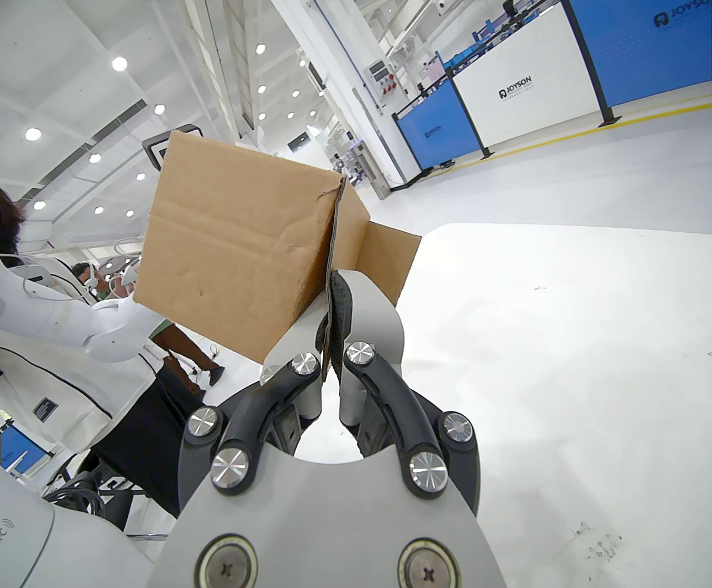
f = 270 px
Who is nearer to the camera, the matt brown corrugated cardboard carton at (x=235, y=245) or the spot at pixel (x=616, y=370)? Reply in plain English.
The closer one is the matt brown corrugated cardboard carton at (x=235, y=245).
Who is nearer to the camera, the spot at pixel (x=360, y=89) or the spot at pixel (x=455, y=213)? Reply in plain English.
The closer one is the spot at pixel (x=455, y=213).
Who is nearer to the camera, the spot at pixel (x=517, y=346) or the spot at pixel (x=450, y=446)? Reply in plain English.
The closer one is the spot at pixel (x=450, y=446).
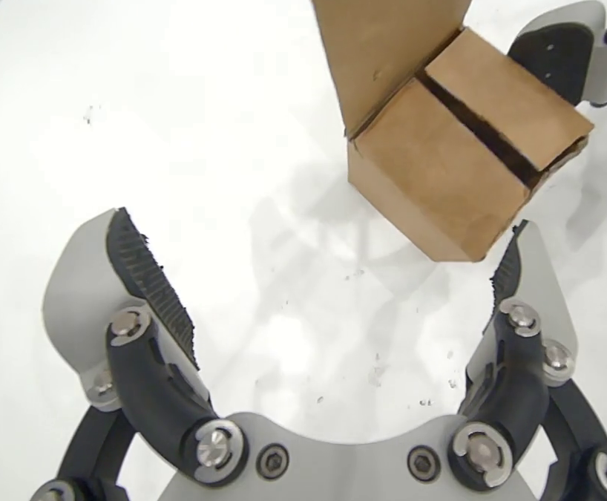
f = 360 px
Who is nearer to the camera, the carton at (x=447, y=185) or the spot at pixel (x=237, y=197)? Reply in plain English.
The closer one is the carton at (x=447, y=185).
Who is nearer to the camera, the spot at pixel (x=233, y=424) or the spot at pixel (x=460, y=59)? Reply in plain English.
The closer one is the spot at pixel (x=233, y=424).
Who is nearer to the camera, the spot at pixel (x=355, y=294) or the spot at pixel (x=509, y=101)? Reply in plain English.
The closer one is the spot at pixel (x=509, y=101).
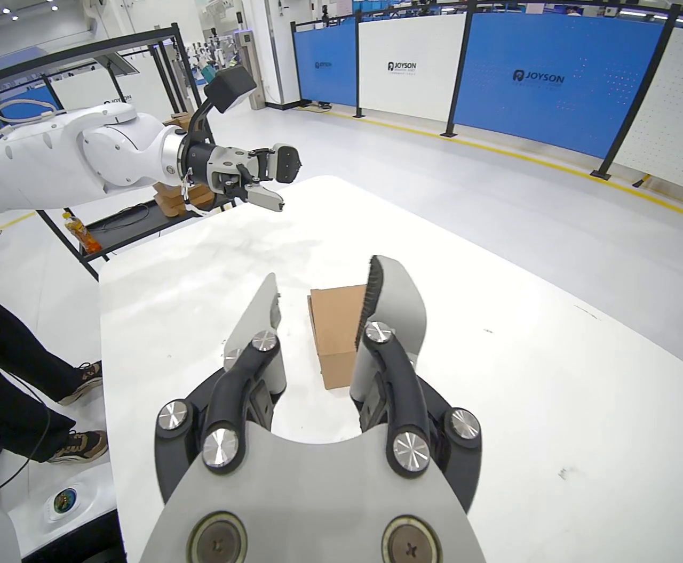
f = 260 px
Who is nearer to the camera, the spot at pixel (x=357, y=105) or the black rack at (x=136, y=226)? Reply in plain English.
The closer one is the black rack at (x=136, y=226).
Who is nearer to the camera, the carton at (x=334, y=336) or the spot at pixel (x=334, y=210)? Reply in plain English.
The closer one is the carton at (x=334, y=336).
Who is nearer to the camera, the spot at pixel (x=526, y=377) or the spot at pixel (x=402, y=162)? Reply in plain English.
The closer one is the spot at pixel (x=526, y=377).
